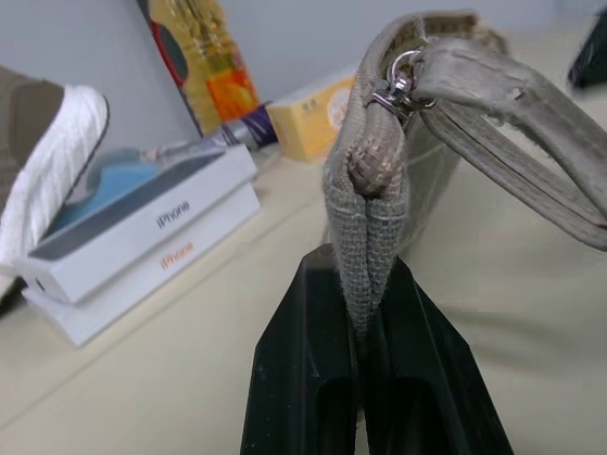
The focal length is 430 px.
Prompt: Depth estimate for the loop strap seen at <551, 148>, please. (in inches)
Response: Approx. 2.6 inches

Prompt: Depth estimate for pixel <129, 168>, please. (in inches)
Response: Approx. 16.3 inches

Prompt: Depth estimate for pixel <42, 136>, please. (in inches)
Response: Approx. 14.5 inches

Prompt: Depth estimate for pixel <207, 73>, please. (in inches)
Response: Approx. 22.6 inches

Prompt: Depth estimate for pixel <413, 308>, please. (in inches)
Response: Approx. 2.6 inches

